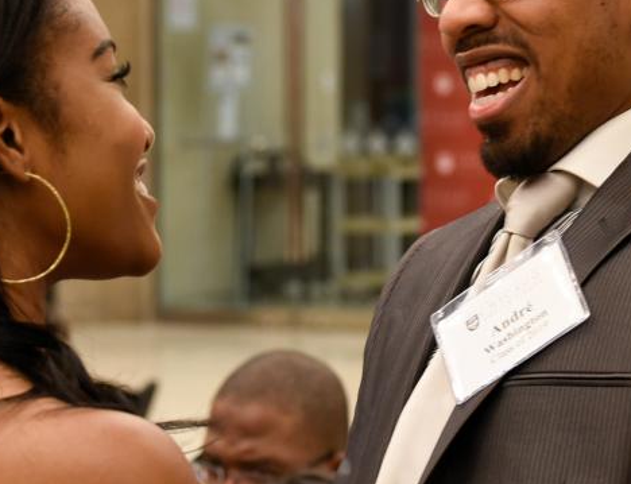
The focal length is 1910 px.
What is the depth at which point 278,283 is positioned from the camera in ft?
45.4

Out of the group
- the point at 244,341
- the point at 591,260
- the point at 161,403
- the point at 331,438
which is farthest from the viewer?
the point at 244,341

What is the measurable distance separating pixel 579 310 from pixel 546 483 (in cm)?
20

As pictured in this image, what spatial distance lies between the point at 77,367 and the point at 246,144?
12.1 m

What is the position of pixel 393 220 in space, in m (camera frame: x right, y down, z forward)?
(0.54, -0.15, 13.27)

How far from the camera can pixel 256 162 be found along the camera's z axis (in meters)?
13.9

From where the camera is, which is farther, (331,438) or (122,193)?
(331,438)

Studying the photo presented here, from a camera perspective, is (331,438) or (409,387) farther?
(331,438)

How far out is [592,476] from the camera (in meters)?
2.02

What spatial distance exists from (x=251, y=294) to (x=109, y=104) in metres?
12.1

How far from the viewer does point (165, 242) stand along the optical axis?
13.8 m

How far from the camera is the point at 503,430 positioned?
2106 mm

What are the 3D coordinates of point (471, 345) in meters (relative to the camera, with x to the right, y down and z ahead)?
(0.18, 0.12, 2.20)

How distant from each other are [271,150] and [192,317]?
1.42 metres

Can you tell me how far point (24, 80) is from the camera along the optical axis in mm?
1831

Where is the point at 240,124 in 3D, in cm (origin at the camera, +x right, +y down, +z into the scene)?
(-54, -85, 1390)

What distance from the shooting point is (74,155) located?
1870 mm

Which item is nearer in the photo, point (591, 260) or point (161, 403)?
point (591, 260)

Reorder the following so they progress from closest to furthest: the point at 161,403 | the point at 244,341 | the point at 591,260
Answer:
1. the point at 591,260
2. the point at 161,403
3. the point at 244,341

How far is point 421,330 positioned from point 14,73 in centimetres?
76

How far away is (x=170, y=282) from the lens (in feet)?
46.9

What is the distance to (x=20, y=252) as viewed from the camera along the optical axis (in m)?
1.86

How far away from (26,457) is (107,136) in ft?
1.23
